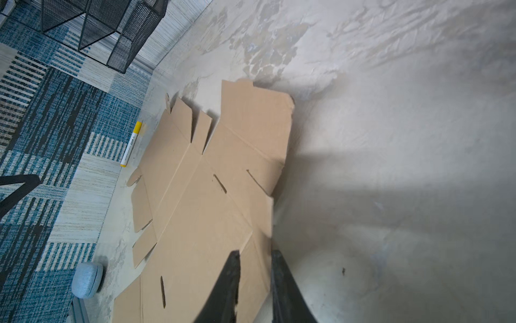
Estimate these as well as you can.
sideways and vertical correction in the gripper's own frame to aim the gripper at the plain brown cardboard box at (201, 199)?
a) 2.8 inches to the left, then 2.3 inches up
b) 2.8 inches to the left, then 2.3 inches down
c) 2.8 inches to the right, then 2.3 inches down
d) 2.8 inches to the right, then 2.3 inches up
b) 2.8 inches to the left, then 2.3 inches down
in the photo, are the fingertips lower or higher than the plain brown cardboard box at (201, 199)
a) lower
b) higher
a) lower
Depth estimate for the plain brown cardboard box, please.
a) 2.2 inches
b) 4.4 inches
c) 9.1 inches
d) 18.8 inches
c) 9.1 inches
